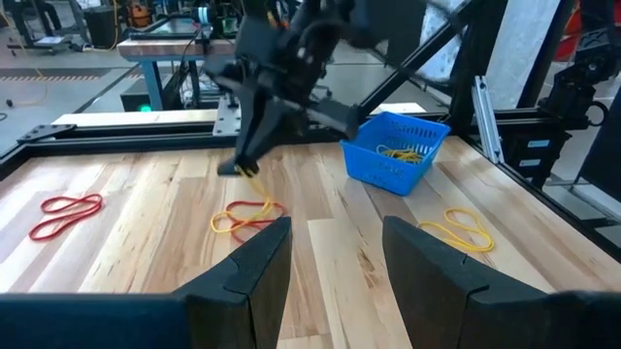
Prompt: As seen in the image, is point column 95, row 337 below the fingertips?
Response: yes

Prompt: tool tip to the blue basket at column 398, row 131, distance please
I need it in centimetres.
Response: ~44.5 cm

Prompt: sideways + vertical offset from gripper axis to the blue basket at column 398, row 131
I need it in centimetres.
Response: 13.1 cm to the right and 5.2 cm down

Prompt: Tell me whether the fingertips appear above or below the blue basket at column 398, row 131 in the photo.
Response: below

